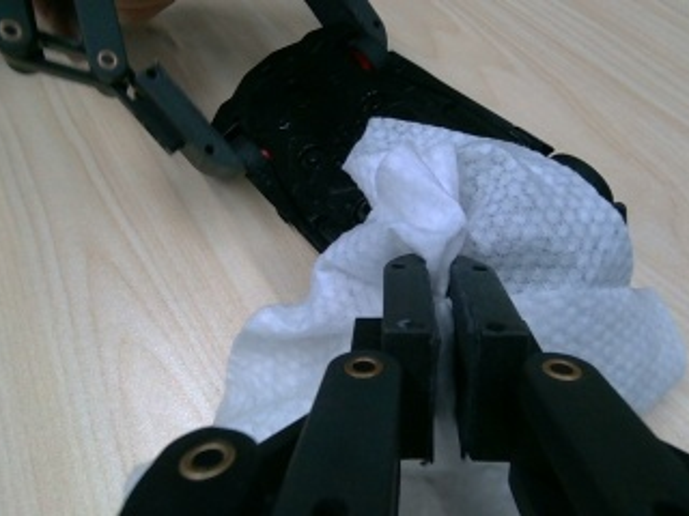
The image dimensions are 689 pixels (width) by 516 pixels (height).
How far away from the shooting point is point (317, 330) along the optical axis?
0.319ft

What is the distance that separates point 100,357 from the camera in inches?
6.04

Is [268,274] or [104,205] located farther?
[104,205]

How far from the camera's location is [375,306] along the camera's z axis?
99 mm

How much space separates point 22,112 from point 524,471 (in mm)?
251

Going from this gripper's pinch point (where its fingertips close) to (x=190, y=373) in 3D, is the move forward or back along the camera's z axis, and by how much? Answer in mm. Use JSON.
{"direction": "forward", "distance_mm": 36}

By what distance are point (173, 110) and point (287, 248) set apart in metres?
0.056

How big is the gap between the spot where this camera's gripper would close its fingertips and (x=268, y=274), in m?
0.068

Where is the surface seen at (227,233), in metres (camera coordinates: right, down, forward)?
(-0.042, -0.009, 0.174)

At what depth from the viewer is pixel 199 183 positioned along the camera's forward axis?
189 millimetres

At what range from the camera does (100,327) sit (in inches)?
6.26

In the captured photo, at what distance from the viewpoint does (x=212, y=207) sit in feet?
0.595

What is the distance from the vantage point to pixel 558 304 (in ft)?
0.300

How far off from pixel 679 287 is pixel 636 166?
0.053 m

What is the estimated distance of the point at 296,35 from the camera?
236 millimetres

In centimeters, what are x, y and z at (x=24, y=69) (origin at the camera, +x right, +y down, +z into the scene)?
(-9.2, -5.5, 14.4)

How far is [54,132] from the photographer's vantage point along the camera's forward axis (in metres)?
0.214

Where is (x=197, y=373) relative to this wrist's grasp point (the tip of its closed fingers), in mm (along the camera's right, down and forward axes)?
(-64, 29, 36)

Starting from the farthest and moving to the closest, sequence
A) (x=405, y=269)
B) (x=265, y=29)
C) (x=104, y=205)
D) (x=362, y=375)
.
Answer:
(x=265, y=29)
(x=104, y=205)
(x=405, y=269)
(x=362, y=375)

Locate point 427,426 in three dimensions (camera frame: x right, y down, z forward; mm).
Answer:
(13, 26, 70)

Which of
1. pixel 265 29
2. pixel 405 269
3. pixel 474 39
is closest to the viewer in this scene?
pixel 405 269

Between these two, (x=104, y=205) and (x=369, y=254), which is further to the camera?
(x=104, y=205)

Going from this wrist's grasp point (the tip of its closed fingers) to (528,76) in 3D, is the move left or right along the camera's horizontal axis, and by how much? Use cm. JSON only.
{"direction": "right", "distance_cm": 6.4}

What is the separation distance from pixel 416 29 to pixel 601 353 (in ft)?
0.628

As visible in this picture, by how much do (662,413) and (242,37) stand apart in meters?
0.238
